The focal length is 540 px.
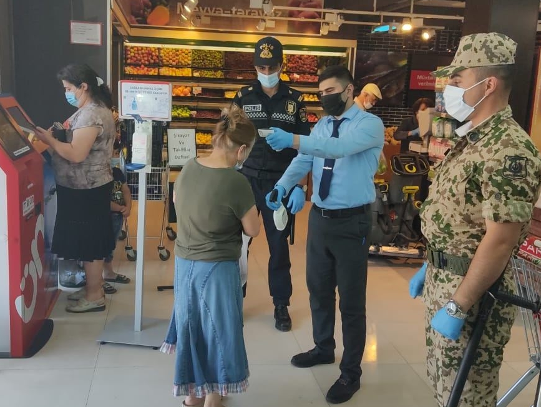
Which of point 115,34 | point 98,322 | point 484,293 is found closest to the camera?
point 484,293

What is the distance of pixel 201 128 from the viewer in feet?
32.0

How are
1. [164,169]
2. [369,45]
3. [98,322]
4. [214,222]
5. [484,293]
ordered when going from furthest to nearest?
[369,45] → [164,169] → [98,322] → [214,222] → [484,293]

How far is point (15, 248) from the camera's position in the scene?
10.3ft

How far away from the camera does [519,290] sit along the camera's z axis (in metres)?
2.37

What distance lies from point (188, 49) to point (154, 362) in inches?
287

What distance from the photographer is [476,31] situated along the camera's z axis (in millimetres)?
5887

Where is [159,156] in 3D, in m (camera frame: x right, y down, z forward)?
(-0.94, -0.39, 4.51)

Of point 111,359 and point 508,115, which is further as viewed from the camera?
point 111,359

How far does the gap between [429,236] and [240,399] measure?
1.50 m

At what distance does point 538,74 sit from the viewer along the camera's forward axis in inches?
227

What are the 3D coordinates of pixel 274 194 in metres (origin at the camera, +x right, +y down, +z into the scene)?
(0.02, -0.05, 3.16)

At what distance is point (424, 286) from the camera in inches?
87.3

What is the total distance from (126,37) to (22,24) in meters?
4.33

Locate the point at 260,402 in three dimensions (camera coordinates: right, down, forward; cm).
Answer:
(-6, 107, 293)

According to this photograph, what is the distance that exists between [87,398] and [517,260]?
2.20 metres

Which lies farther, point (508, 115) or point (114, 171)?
point (114, 171)

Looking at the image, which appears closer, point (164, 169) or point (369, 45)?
point (164, 169)

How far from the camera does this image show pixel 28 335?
10.8ft

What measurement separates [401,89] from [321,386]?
8.78 meters

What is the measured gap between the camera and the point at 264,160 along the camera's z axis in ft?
12.5

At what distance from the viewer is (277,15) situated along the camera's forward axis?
32.0ft

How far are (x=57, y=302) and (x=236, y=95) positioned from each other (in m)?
2.10
